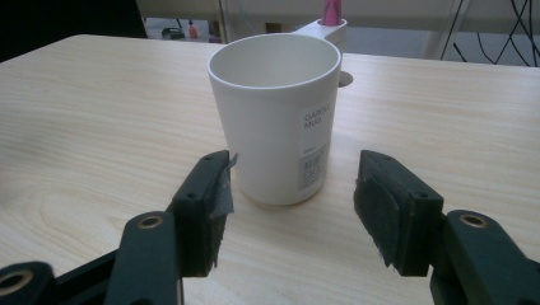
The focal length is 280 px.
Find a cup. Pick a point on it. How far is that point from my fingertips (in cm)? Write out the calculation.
Where the fingertips would meet: pixel (291, 169), depth ~ 11.2 cm
Cup: pixel (274, 70), depth ~ 19.4 cm
Forward = object depth - fingertip depth = 19.4 - 11.2 = 8.2 cm
Right of the fingertips ~ -0.6 cm
Down from the fingertips ~ -6.4 cm
Straight-line distance = sqrt(forward**2 + right**2 + down**2) = sqrt(8.2**2 + (-0.6)**2 + (-6.4)**2) = 10.4 cm
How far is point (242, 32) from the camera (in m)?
1.684
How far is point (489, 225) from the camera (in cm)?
6.4
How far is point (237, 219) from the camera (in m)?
0.194
